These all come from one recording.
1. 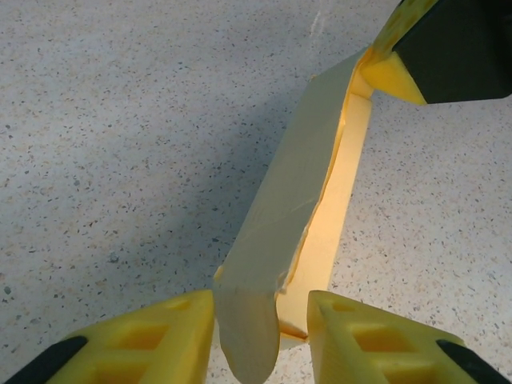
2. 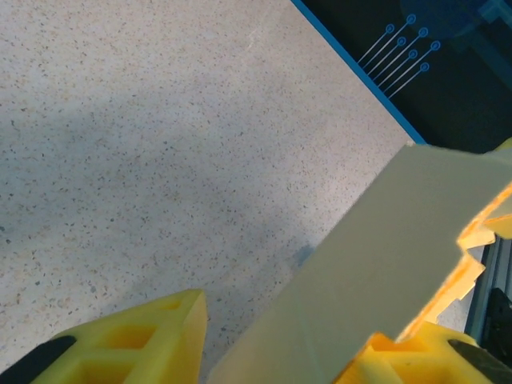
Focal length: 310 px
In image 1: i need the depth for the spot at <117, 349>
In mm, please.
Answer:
Looks like 61 mm.
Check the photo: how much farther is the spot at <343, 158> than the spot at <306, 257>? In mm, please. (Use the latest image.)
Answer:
Just about 132 mm.
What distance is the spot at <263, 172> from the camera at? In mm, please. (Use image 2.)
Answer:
406 mm.
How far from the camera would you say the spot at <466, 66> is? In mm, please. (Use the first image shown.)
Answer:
Close to 137 mm.
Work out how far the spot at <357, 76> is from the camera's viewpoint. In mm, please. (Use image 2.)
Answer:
The spot at <357, 76> sits about 690 mm away.
